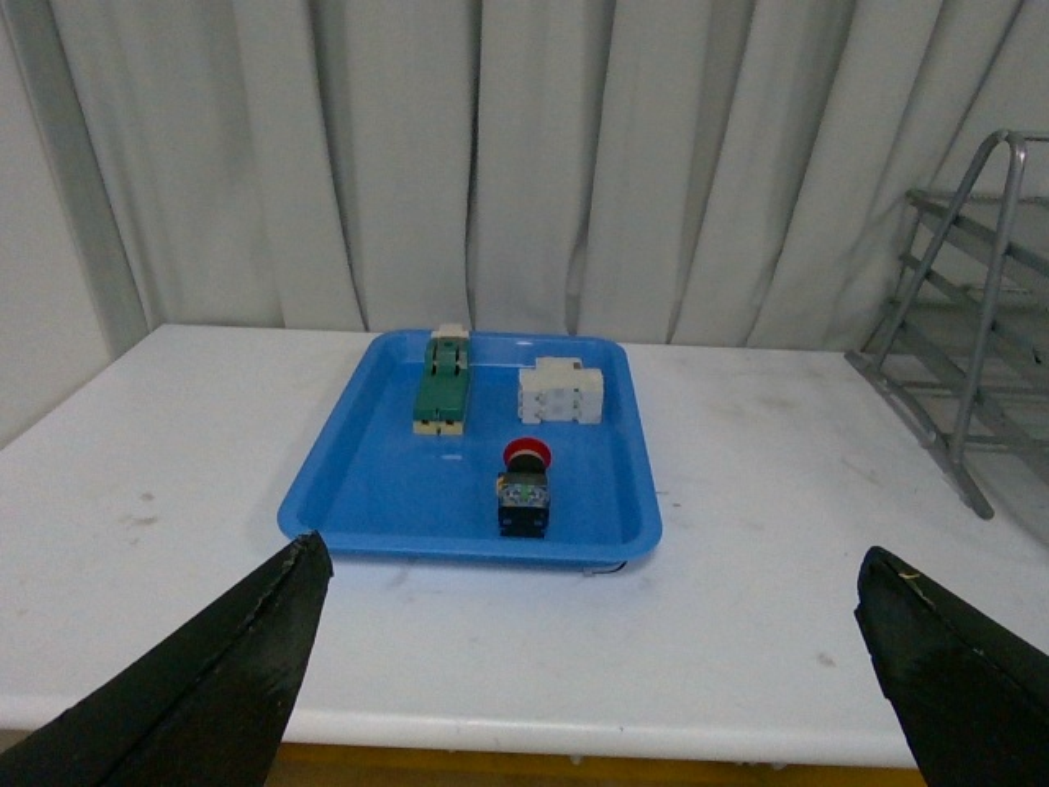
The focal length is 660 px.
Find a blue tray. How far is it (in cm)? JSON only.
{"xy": [387, 491], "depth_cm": 51.7}
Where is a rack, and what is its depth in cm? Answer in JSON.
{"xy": [974, 394], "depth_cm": 53.3}
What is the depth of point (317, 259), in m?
0.69
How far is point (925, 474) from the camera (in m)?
0.56
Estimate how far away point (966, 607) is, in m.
0.09
